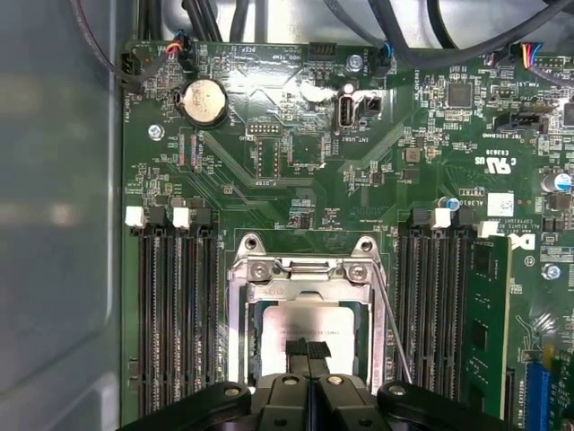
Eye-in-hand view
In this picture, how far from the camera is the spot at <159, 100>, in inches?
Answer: Around 6.7 inches
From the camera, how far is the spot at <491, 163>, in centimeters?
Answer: Around 17.5 centimeters
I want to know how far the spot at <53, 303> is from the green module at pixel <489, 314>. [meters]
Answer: Around 0.175 meters
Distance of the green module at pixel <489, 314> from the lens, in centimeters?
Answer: Around 15.3 centimeters
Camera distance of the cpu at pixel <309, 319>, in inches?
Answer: Around 6.6 inches
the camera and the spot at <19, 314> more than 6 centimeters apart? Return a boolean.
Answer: True
